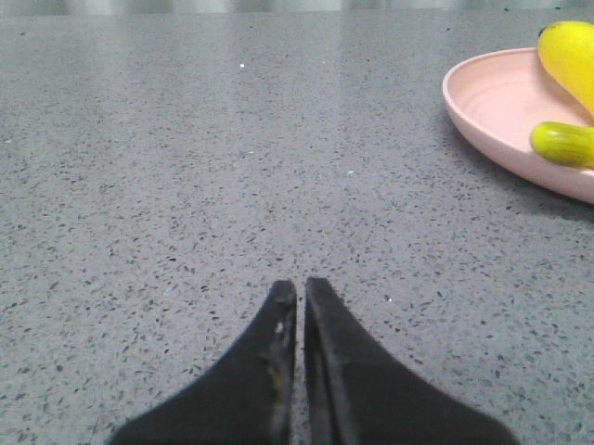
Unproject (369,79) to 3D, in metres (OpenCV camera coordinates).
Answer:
(0.061, -0.106, 0.389)

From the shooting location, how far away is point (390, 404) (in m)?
0.060

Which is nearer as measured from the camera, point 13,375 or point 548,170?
point 13,375

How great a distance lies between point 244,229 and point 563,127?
0.484 ft

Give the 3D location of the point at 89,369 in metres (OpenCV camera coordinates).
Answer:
(-0.070, 0.056, 0.155)

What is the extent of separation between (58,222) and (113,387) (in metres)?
0.106

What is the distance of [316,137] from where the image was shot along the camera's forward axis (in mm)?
299

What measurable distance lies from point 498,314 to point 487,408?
0.041m

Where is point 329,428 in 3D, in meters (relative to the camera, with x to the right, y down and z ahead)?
(0.005, 0.032, 0.066)

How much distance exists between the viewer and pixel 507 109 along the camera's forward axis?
0.313 meters

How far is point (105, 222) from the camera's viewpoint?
224mm

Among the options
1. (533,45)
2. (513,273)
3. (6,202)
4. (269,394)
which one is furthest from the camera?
(533,45)

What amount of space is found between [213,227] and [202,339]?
0.066 metres

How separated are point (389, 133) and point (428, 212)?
91 mm

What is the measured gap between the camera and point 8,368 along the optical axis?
0.511ft

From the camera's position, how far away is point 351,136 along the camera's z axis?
30.0cm

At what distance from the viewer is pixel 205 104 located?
347 millimetres

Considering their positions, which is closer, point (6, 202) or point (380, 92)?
point (6, 202)

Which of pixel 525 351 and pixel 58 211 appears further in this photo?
pixel 58 211

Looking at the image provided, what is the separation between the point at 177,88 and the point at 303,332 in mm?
312

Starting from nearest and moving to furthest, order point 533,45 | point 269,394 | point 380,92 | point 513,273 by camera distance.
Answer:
1. point 269,394
2. point 513,273
3. point 380,92
4. point 533,45

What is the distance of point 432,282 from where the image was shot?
0.188 m

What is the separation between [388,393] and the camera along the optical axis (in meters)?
0.064
